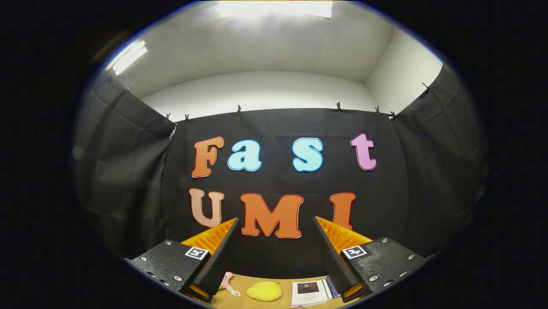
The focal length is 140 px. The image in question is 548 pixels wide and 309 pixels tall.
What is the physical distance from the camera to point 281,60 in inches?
68.15

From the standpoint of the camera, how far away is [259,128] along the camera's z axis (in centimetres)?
96.3

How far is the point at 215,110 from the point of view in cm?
165.2

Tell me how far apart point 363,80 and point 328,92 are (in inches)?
44.34

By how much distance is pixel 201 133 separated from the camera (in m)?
1.010

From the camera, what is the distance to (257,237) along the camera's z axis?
2.344ft

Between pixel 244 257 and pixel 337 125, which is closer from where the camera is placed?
pixel 244 257

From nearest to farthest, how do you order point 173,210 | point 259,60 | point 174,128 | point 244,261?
point 244,261, point 173,210, point 174,128, point 259,60

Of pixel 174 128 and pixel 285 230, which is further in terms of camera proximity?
pixel 174 128

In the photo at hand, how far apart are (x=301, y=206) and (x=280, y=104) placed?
1.496 metres

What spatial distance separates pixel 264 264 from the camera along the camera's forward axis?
64.3 cm

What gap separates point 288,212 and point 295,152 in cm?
42.2

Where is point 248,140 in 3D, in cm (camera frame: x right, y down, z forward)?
(-20.0, -14.9, 93.5)

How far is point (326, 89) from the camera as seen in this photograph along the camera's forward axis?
1854 millimetres

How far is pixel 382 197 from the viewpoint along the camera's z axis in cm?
74.3

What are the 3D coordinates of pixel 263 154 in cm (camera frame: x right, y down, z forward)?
(-9.1, -3.9, 89.4)

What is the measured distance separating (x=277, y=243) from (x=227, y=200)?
43.4 cm

